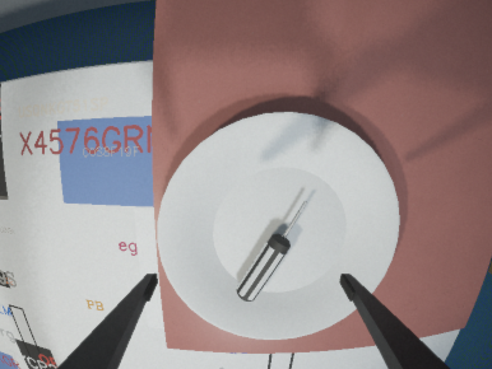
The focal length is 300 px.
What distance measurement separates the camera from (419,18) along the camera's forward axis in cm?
22.3

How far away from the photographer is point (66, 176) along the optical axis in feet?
0.821

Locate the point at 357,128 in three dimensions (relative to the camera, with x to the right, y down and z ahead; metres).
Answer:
(0.099, -0.049, 0.246)

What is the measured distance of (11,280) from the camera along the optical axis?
27.7cm

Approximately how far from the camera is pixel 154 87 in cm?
23.5

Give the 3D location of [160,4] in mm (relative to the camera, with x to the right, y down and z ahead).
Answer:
(-72, -158, 219)

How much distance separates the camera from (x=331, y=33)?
228 mm

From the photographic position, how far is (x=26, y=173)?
9.78 inches

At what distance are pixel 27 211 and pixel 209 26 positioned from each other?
0.264 m

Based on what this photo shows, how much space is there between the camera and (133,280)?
0.903 feet

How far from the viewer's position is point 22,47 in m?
0.815

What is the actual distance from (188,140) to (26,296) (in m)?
0.292

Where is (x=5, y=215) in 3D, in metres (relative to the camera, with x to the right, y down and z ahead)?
(-0.273, 0.035, 0.258)

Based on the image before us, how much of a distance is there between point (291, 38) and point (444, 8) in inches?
6.93

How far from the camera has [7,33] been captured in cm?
79.5
